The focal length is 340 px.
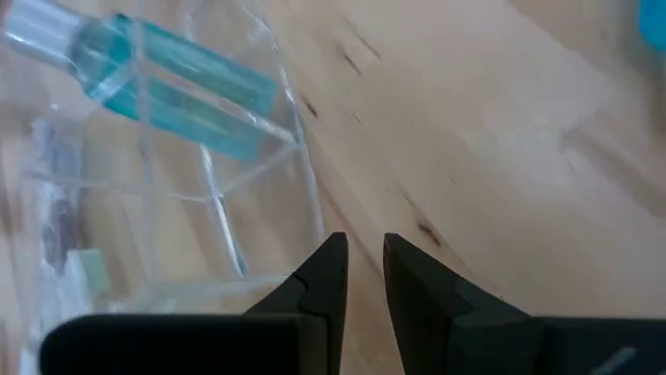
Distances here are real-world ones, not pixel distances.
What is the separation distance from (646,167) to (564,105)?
0.092 feet

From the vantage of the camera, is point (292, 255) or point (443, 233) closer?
point (443, 233)

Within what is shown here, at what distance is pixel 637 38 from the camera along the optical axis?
10.1 centimetres

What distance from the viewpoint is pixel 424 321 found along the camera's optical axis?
0.069m

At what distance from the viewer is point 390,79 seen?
137mm

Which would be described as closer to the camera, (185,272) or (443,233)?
(443,233)

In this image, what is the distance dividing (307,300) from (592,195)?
0.301ft

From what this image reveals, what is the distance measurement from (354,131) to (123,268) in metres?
0.166

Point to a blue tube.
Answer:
[178,88]

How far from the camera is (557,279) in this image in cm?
10.1

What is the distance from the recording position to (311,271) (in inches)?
3.03

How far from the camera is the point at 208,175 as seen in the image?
0.180 metres

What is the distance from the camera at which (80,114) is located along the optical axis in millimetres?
259

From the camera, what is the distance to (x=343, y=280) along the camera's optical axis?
0.279ft

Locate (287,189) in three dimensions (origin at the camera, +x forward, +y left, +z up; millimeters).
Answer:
(154, 21, 0)

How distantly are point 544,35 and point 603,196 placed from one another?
56mm

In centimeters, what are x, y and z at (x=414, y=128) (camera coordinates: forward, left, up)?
(12.9, -3.1, 2.3)

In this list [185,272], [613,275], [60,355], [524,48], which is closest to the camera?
[60,355]
